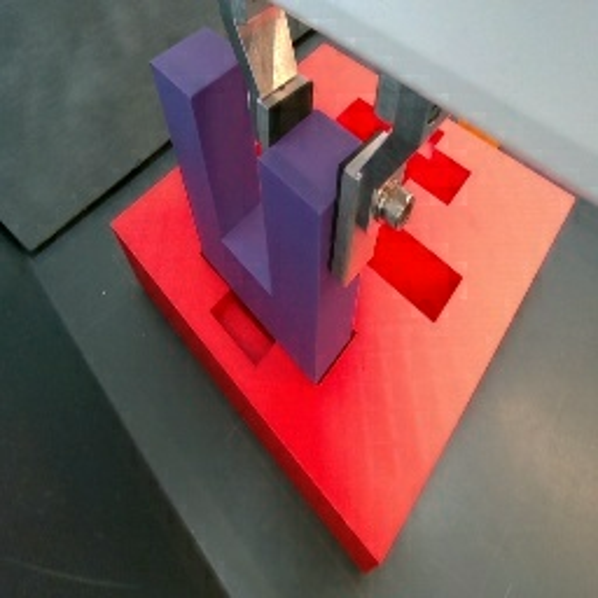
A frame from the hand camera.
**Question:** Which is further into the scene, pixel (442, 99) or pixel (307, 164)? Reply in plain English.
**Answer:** From the camera's viewpoint, the farther of pixel (442, 99) and pixel (307, 164) is pixel (307, 164).

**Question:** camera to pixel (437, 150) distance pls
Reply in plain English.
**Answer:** The camera sees pixel (437, 150) at a depth of 27.5 cm.

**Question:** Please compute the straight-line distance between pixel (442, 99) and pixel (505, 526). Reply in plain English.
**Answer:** Going straight from pixel (442, 99) to pixel (505, 526) covers 21.5 cm.

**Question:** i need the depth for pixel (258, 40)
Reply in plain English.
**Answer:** The estimated depth of pixel (258, 40) from the camera is 12.1 cm.

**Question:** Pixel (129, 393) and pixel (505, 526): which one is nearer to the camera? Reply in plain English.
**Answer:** Comparing pixel (129, 393) with pixel (505, 526), the nearer to the camera is pixel (505, 526).

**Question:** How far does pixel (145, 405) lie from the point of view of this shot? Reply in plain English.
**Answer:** The range from the camera to pixel (145, 405) is 25.2 cm.

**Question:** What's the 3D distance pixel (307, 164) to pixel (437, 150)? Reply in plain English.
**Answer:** Pixel (437, 150) lies at a distance from pixel (307, 164) of about 18.8 cm.

